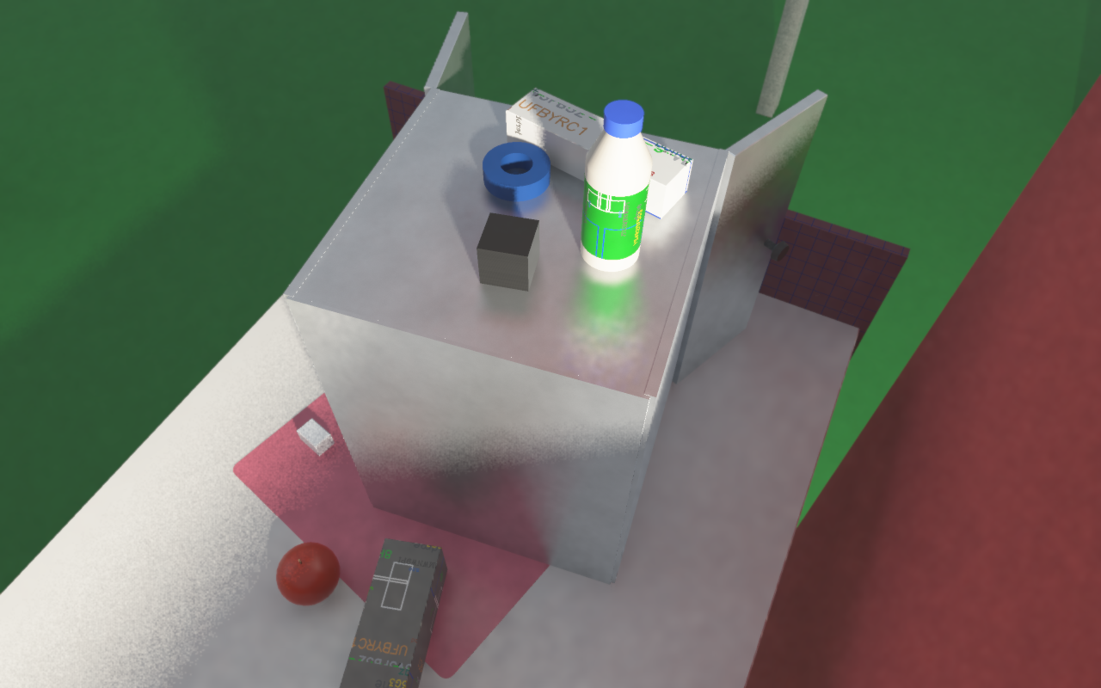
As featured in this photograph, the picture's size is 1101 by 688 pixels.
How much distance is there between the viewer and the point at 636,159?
58.6cm

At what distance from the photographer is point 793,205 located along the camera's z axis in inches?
101.81

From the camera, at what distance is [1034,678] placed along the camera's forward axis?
44.1 cm

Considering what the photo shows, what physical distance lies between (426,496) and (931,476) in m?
0.571

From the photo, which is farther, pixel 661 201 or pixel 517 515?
pixel 517 515

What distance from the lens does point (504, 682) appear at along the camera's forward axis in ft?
2.838

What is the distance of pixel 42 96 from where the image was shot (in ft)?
9.552

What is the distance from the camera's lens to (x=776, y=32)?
10.606 ft

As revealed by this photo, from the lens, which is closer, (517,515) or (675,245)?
(675,245)

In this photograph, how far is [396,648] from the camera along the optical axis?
814 mm

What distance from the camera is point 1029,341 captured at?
0.682 m

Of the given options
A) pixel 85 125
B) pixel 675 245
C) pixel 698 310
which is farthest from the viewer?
pixel 85 125

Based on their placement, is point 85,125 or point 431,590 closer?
point 431,590

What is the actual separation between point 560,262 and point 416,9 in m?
3.038

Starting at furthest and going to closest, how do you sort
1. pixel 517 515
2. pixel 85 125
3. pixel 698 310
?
pixel 85 125 → pixel 698 310 → pixel 517 515

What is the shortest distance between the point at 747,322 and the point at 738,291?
132 millimetres

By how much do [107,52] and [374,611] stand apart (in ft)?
10.349

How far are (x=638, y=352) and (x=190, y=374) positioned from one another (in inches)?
73.84

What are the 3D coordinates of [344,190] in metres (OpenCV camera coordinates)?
(-0.713, -0.531, 2.609)

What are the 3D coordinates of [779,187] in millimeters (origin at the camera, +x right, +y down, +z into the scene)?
(277, -188, 910)

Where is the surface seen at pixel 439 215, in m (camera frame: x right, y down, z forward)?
(-0.105, -0.122, 0.716)

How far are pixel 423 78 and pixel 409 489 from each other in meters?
2.460

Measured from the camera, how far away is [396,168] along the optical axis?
75.6cm
